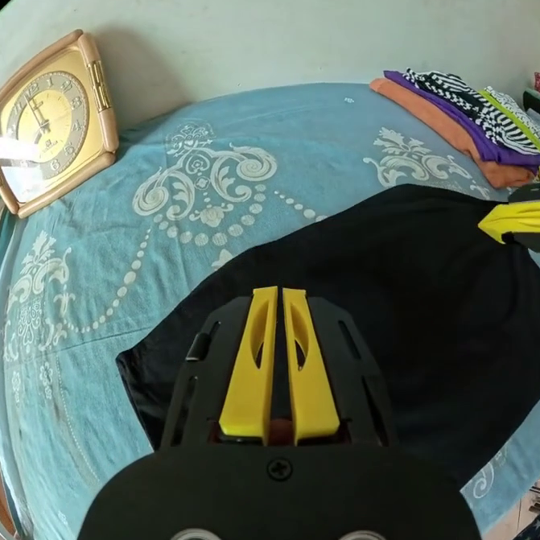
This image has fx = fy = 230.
> Pixel <168, 109> vs pixel <449, 461>: how much deeper into the scene is the first? Tell me briefly.
42.8 centimeters, approximately.
> Range to pixel <223, 249>? Tell me briefly.
Roughly 34.2 centimeters.
> Find the depth of pixel <344, 162>. Tell me briefly.
Close to 42.0 centimeters.
> how far is pixel <344, 162> from pixel <449, 461> in real life
Tell me briefly.
Close to 53.7 centimeters.
